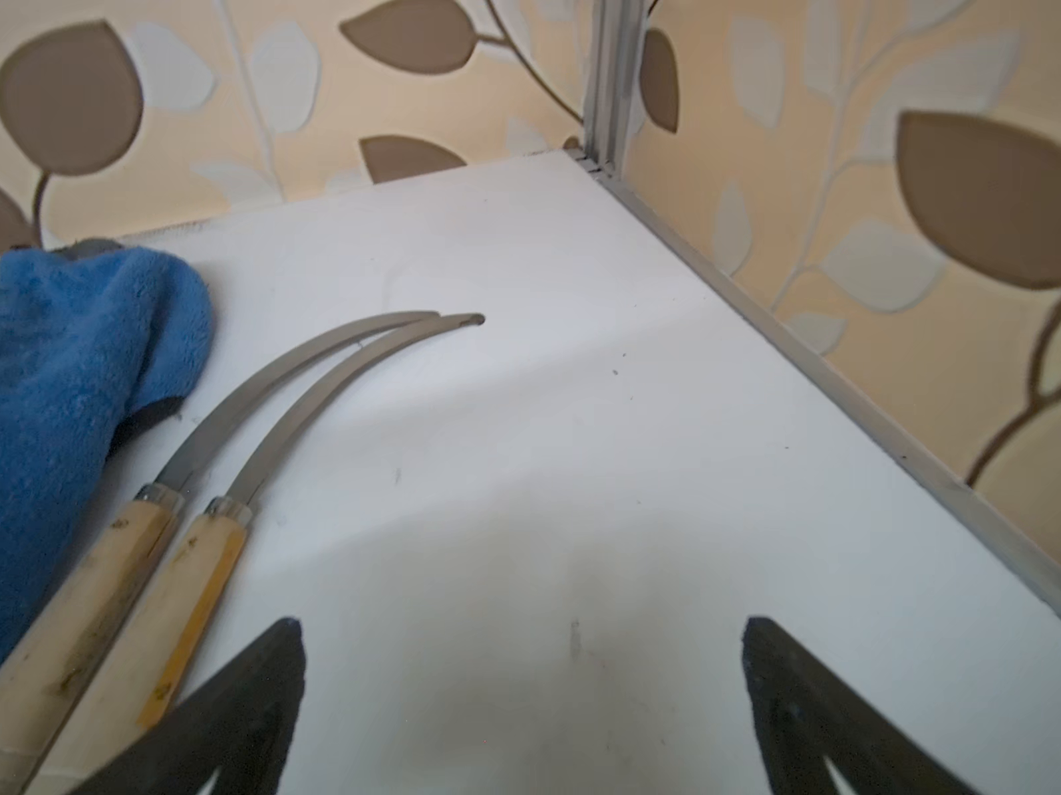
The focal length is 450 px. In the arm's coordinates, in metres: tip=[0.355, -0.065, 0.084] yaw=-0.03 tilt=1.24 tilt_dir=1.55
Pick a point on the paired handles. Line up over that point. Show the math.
Paired handles: pixel (195, 574)
Going straight down, the gripper lands at: (529, 726)
Gap right in the picture ~ -0.129 m
Gap up in the picture ~ 0.042 m
Picture right, in the arm's axes = (cos(yaw), sin(yaw)) = (cos(-0.03), sin(-0.03)) = (1.000, -0.030)
Picture up, in the arm's axes = (-sin(yaw), cos(yaw)) = (0.030, 1.000)
Move = gap right * picture right + gap up * picture up = -0.129 * (1.000, -0.030) + 0.042 * (0.030, 1.000) = (-0.128, 0.046) m
Target = tip + move = (0.355, -0.065) + (-0.128, 0.046) = (0.227, -0.019) m
Distance to move = sqrt((-0.128)**2 + 0.046**2) = 0.136 m
Already lined up (within 0.02 m)? 0.136 >= 0.02, so no
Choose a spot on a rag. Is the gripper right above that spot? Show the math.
Rag: pixel (8, 427)
Going straight down, the gripper lands at: (529, 726)
Gap right in the picture ~ -0.219 m
Gap up in the picture ~ 0.089 m
Picture right, in the arm's axes = (cos(yaw), sin(yaw)) = (cos(-0.03), sin(-0.03)) = (1.000, -0.030)
Picture up, in the arm's axes = (-sin(yaw), cos(yaw)) = (0.030, 1.000)
Move = gap right * picture right + gap up * picture up = -0.219 * (1.000, -0.030) + 0.089 * (0.030, 1.000) = (-0.216, 0.096) m
Target = tip + move = (0.355, -0.065) + (-0.216, 0.096) = (0.139, 0.031) m
Distance to move = sqrt((-0.216)**2 + 0.096**2) = 0.236 m
Lined up (within 0.02 m)? 0.236 >= 0.02, so no
